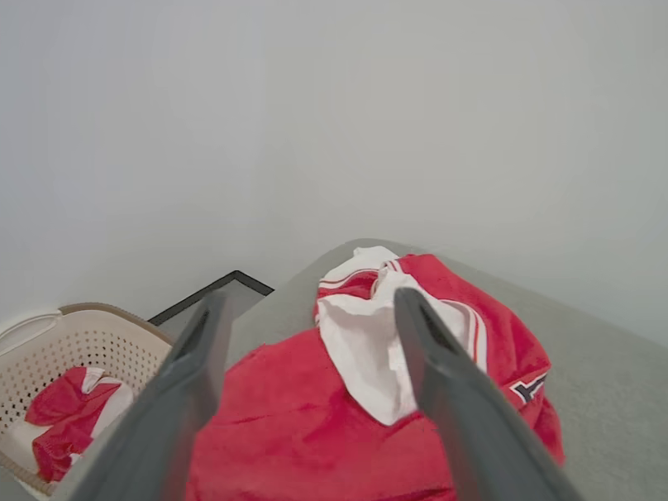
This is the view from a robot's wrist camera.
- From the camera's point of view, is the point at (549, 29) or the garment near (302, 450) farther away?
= point at (549, 29)
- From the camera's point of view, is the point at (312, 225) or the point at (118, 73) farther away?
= point at (312, 225)
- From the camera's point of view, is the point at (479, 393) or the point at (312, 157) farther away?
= point at (312, 157)
